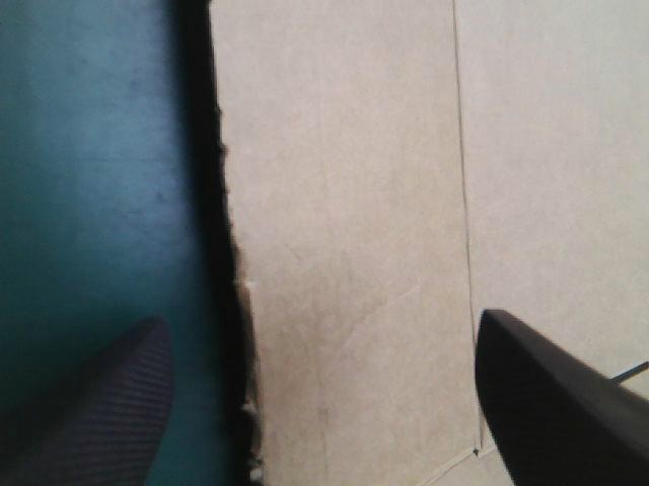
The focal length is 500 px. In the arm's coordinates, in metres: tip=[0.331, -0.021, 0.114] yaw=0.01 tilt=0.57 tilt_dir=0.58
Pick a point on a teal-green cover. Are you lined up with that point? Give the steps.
Teal-green cover: at (92, 182)
Where the gripper would land: (264, 314)
Error right in the image ≈ -0.046 m
Error up in the image ≈ 0.041 m
Image right, in the arm's axes = (cos(yaw), sin(yaw)) = (cos(0.01), sin(0.01)) = (1.000, 0.010)
Image up, in the arm's axes = (-sin(yaw), cos(yaw)) = (-0.010, 1.000)
Move = error right * image right + error up * image up = -0.046 * (1.000, 0.010) + 0.041 * (-0.010, 1.000) = (-0.046, 0.041) m
New position = tip + move = (0.331, -0.021) + (-0.046, 0.041) = (0.285, 0.020) m
Distance to move = sqrt((-0.046)^2 + 0.041^2) = 0.062 m
Lined up (within 0.02 m)? 0.062 >= 0.02, so no
